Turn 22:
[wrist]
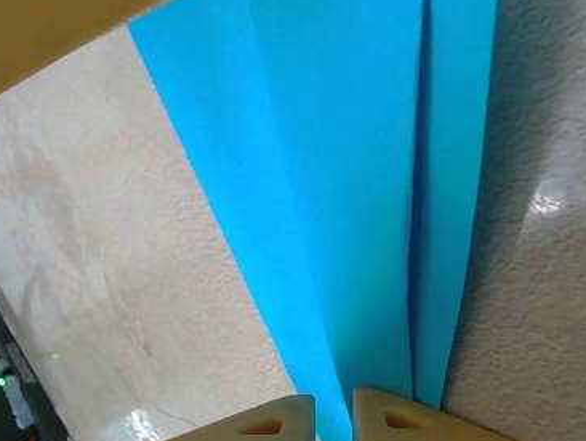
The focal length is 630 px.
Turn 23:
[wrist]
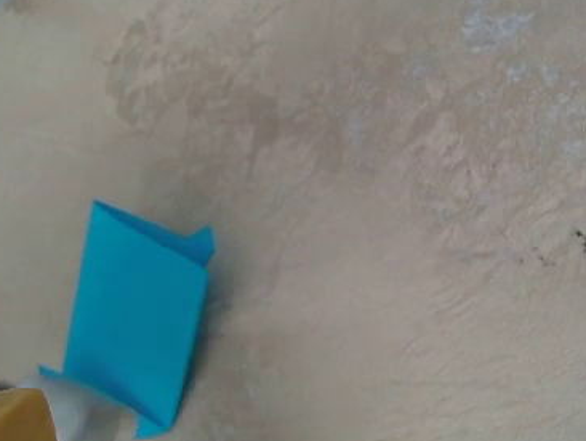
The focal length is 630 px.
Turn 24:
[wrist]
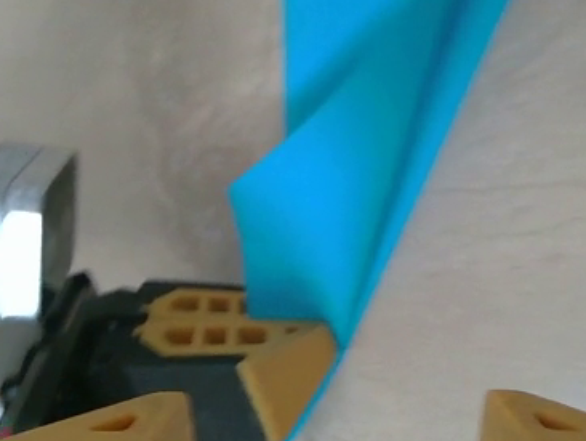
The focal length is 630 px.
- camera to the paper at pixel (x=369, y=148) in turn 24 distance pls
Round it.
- about 0.18 m
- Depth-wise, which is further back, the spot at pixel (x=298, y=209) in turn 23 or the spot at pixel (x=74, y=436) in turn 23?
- the spot at pixel (x=298, y=209) in turn 23
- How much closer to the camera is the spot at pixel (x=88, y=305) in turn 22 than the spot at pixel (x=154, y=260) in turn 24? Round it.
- 0.09 m
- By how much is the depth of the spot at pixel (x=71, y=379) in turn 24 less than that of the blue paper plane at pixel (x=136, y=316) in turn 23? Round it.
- 0.16 m
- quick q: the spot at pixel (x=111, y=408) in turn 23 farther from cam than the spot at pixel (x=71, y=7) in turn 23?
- no
